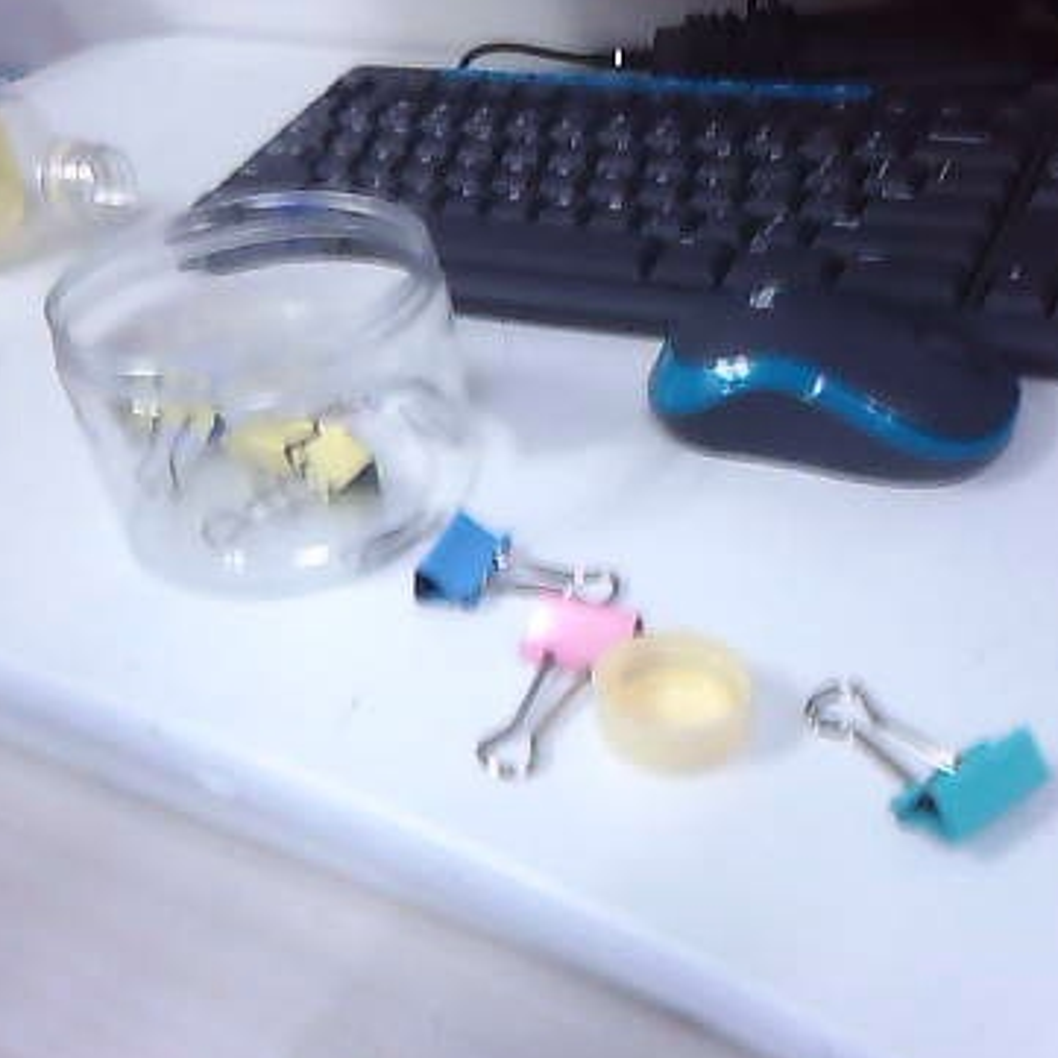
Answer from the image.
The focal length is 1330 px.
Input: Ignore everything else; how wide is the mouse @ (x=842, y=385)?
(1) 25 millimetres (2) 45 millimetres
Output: (2)
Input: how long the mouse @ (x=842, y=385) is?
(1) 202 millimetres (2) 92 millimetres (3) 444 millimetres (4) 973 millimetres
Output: (2)
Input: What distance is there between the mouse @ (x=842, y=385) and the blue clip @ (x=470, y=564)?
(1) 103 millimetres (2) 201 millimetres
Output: (1)
